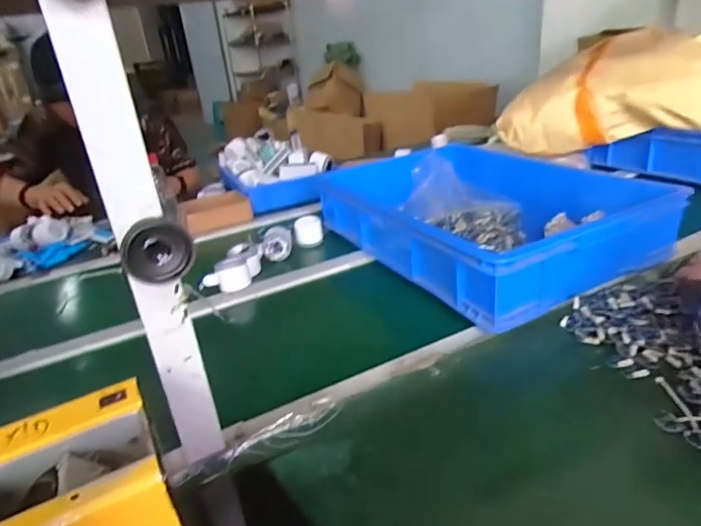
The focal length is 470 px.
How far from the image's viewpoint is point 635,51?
3.685ft

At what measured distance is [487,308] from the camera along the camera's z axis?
0.655m

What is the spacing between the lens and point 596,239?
650mm

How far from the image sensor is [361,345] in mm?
921

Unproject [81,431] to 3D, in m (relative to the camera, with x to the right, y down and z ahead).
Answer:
(-0.210, 0.132, 0.363)

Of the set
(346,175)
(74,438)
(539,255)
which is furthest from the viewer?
(346,175)

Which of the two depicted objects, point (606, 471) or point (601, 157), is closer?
point (606, 471)

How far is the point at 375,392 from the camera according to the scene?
0.557 meters

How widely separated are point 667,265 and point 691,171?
450 millimetres

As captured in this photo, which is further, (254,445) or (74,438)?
(254,445)

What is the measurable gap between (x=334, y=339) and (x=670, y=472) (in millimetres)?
545

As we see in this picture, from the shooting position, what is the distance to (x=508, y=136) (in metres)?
1.216

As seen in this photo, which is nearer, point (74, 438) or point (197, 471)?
point (74, 438)

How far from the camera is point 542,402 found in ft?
1.770

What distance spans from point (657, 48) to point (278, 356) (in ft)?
3.697

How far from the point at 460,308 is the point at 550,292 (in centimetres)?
12.7

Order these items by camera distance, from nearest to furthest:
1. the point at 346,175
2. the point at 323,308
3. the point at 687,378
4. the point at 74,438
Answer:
the point at 74,438 < the point at 687,378 < the point at 323,308 < the point at 346,175

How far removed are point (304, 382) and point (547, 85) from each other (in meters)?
0.949

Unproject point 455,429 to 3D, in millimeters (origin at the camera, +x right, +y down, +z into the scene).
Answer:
(115, 182, 510)

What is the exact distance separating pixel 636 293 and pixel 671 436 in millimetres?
259

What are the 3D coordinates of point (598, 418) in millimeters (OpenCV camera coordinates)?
(276, 173, 518)

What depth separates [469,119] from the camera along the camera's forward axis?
2.365 metres

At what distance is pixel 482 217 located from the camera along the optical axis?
0.904 metres
